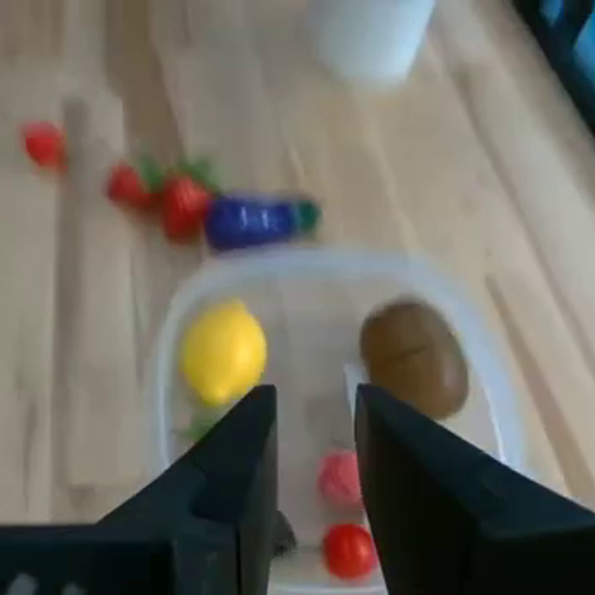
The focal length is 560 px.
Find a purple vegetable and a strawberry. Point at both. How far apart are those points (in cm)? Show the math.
Purple vegetable: at (250, 221), depth ≈ 33.8 cm
Strawberry: at (185, 197), depth ≈ 34.0 cm
Gap in the image plane ≈ 4.2 cm
Depth gap = 34.0 - 33.8 = 0.2 cm
Straight-line distance = sqrt(gap in the image plane^2 + depth gap^2) = sqrt(4.2^2 + 0.2^2) = 4.2 cm
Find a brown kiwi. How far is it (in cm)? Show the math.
Position in the image: (411, 352)
Edge pixels: (364, 323), (468, 384)
Size in pixels = sqrt((468 - 364)^2 + (384 - 323)^2) = 121 px
True size ≈ 6.0 cm
Distance = focal length * true size / size in pixels = 560 * 6.0 / 121 = 27.8 cm
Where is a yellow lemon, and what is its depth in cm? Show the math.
Position in the image: (223, 350)
Edge pixels: (188, 381), (260, 325)
Size in pixels = sqrt((260 - 188)^2 + (381 - 325)^2) = 91 px
True size ≈ 4.7 cm
Distance = focal length * true size / size in pixels = 560 * 4.7 / 91 = 28.9 cm
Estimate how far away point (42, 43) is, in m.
0.44
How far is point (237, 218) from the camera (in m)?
0.34
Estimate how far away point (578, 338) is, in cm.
35.3
